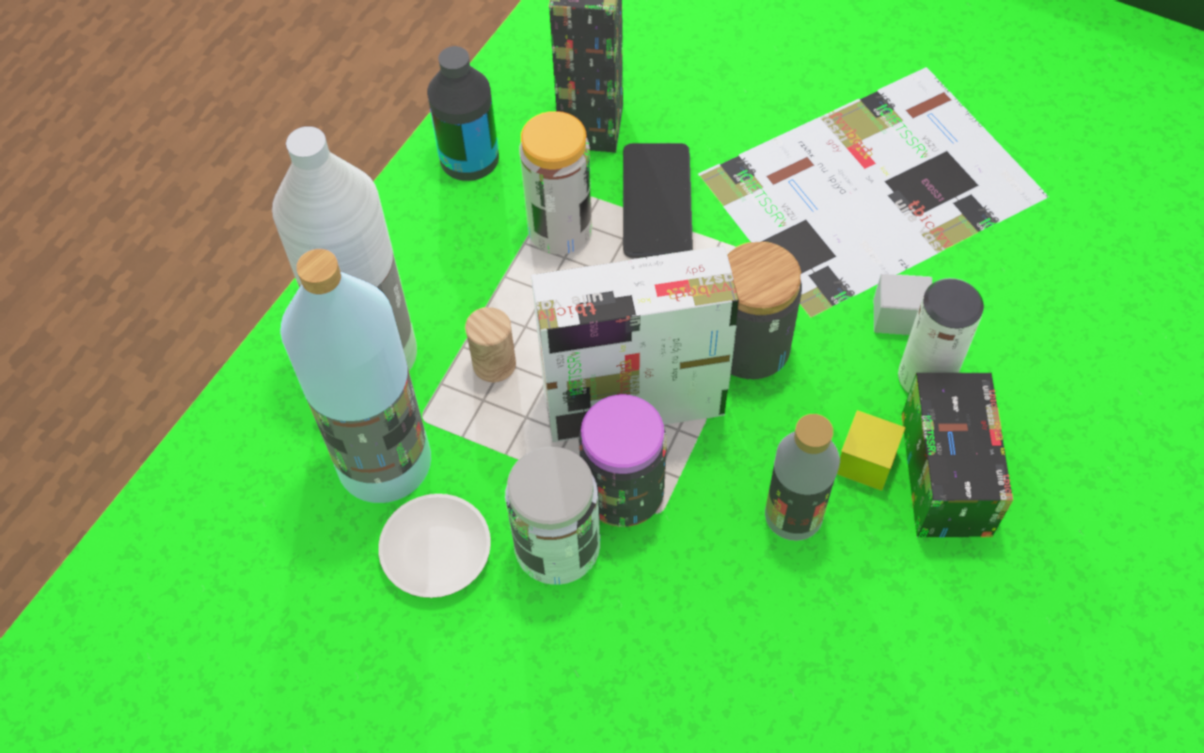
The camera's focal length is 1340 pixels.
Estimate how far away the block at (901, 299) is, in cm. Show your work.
Physical size ≈ 5.7 cm
Edges: (899, 333), (904, 275)
Apparent size = sqrt((904 - 899)^2 + (333 - 275)^2) = 58 px
Depth = focal length * physical size / apparent size = 1340 * 5.7 / 58 = 131.7 cm
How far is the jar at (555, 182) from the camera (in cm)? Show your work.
Physical size ≈ 6.4 cm
Edges: (523, 184), (590, 181)
Apparent size = sqrt((590 - 523)^2 + (184 - 181)^2) = 67 px
Depth = focal length * physical size / apparent size = 1340 * 6.4 / 67 = 128.0 cm
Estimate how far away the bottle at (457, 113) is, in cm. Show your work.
Physical size ≈ 6.2 cm
Edges: (432, 118), (493, 108)
Apparent size = sqrt((493 - 432)^2 + (118 - 108)^2) = 62 px
Depth = focal length * physical size / apparent size = 1340 * 6.2 / 62 = 134.0 cm
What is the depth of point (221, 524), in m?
1.221
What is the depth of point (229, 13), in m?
2.432
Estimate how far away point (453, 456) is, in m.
1.252
